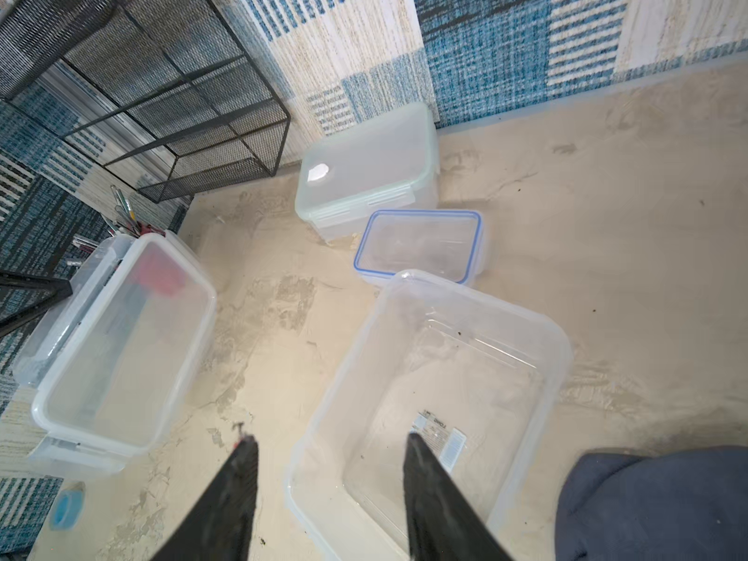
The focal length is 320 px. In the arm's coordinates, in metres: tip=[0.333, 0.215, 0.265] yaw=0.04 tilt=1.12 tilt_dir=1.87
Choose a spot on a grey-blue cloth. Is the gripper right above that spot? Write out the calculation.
Grey-blue cloth: at (697, 503)
Spot straight below the gripper: (462, 492)
Error right in the image ≈ 0.148 m
Error up in the image ≈ -0.007 m
Image right, in the arm's axes = (cos(yaw), sin(yaw)) = (cos(0.04), sin(0.04)) = (0.999, 0.040)
Image up, in the arm's axes = (-sin(yaw), cos(yaw)) = (-0.040, 0.999)
Move = error right × image right + error up × image up = 0.148 × (0.999, 0.040) + (-0.007) × (-0.040, 0.999) = (0.148, -0.001) m
Goal = tip + move = (0.333, 0.215) + (0.148, -0.001) = (0.481, 0.214) m
Distance to move = √(0.148² + (-0.001)²) = 0.148 m
Lined up (within 0.02 m)? 0.148 ≥ 0.02, so no
